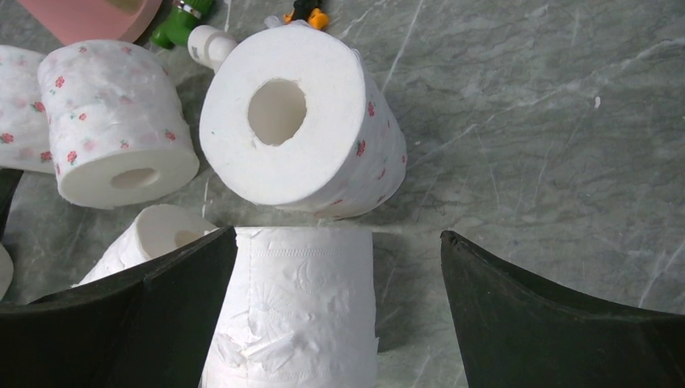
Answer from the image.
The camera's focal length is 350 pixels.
fingertips to the rose-dotted paper towel roll at pixel (124, 159), forward component along the gripper's axis only? Round it.
12cm.
The plain roll at pixel (296, 339) is to the right of the end effector, true? (yes/no)
No.
Would you say the rose-dotted paper towel roll at pixel (124, 159) is left or right of the gripper?
Left.
